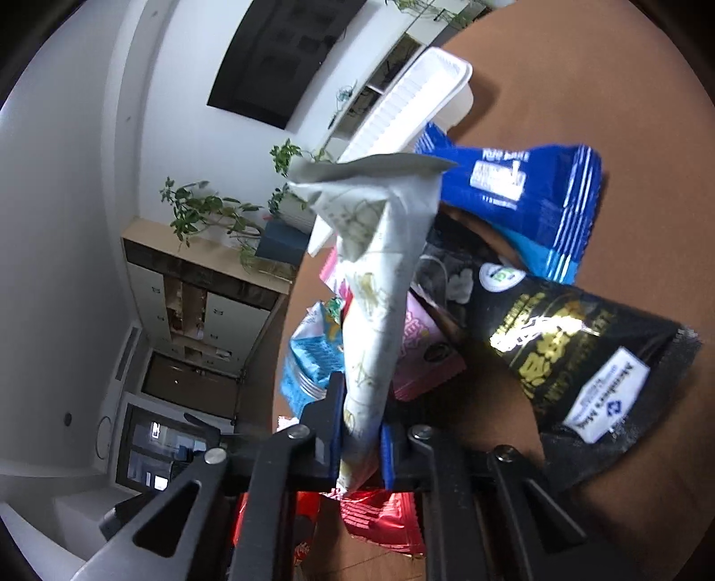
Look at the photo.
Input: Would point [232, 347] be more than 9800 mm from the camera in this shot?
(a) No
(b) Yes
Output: (a)
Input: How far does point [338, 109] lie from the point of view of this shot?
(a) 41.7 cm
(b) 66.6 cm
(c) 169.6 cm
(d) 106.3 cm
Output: (c)
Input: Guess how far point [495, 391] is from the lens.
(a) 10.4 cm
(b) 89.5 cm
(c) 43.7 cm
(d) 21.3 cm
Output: (a)
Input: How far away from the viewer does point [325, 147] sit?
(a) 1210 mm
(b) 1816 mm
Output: (b)
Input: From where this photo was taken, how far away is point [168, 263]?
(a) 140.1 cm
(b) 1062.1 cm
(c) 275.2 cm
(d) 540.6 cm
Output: (c)
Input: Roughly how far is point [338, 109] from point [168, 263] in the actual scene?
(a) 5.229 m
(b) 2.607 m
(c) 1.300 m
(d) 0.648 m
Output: (b)
